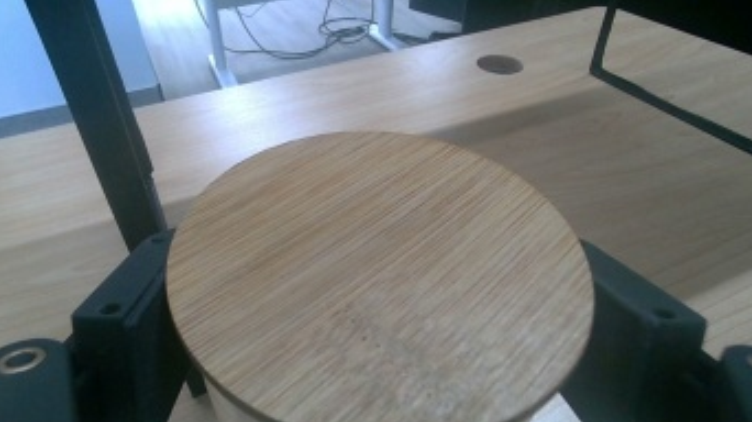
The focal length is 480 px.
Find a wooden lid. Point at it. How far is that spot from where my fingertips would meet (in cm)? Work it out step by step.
Where the fingertips would meet: at (364, 253), depth ≈ 11.2 cm
Wooden lid: at (381, 284), depth ≈ 6.1 cm
Forward = object depth - fingertip depth = 6.1 - 11.2 = -5.1 cm
Right of the fingertips ≈ -0.3 cm
Down from the fingertips ≈ 0.1 cm
Straight-line distance = √(forward² + right² + down²) = √((-5.1)² + (-0.3)² + 0.1²) = 5.1 cm
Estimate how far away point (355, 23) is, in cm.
227.1
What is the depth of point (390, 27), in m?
2.05
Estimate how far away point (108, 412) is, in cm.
7.0
